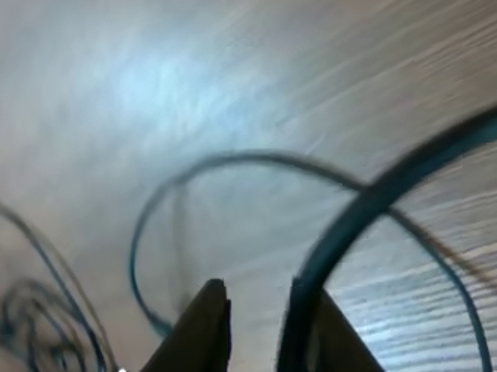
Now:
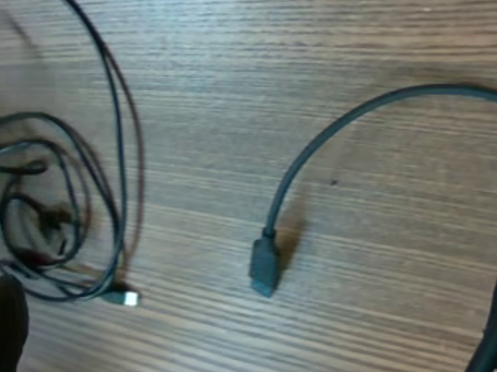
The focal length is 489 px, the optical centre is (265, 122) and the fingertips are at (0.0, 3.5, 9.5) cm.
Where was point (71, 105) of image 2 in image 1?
[31, 270]
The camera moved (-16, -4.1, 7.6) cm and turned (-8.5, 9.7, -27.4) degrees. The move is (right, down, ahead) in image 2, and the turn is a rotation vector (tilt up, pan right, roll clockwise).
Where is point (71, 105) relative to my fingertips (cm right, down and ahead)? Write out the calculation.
Same point in image 1: (31, 270)
Lens distortion: small
Corrected for the turn = (31, 270) rotated by (8.5, -9.7, 27.4) degrees = (-103, 53)
Shift in x = -103 − 71 = -174 px
Pixels from centre = -103 − 265 = -368 px
Depth = (focal length × move right − pixels from centre × move ahead) ÷ shift = (489 × (-16) − (-368) × 7.6) ÷ (-174) = (-7824 − (-2796.8)) ÷ (-174) = -5027.2 ÷ (-174) = 28.9 cm
Right of the camera = (x − centre x) × depth ÷ focal length = (71 − 265) × 28.9 ÷ 489 = -11.5 cm
Down from the camera = (y − centre y) × depth ÷ focal length = (105 − 122) × 28.9 ÷ 489 = -1.0 cm
Offset = (right, down, depth) − fingertips = (-11.5, -1.0, 28.9) − (0.0, 3.5, 9.5) = (-11.5, -4.5, 19.4) cm
Between the fingers? no
